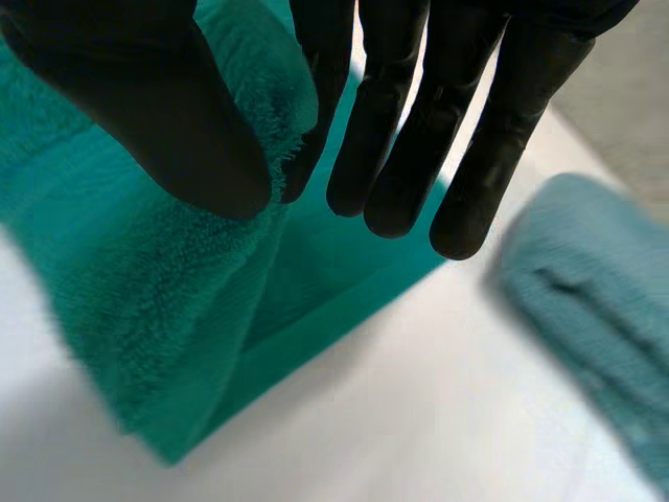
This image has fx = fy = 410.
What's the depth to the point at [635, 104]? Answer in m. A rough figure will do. 0.54 m
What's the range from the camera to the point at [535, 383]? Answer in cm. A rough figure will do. 26 cm
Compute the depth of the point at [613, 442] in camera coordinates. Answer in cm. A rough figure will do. 27 cm
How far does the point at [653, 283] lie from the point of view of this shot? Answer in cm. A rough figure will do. 24 cm
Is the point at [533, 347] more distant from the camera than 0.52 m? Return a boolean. false
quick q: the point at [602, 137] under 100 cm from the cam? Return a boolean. true
